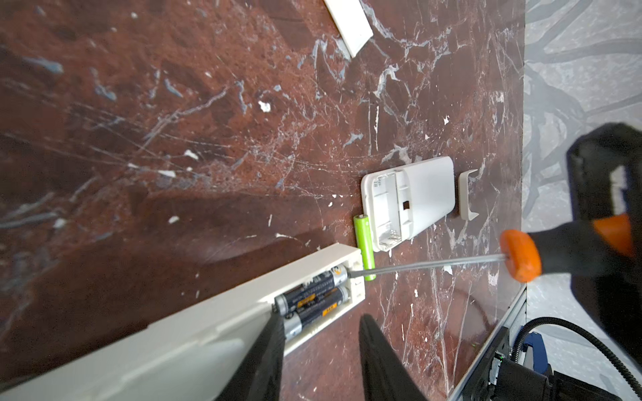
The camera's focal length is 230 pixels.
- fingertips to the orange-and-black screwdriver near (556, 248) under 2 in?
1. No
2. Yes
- 1
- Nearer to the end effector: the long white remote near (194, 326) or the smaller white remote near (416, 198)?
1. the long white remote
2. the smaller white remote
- 1
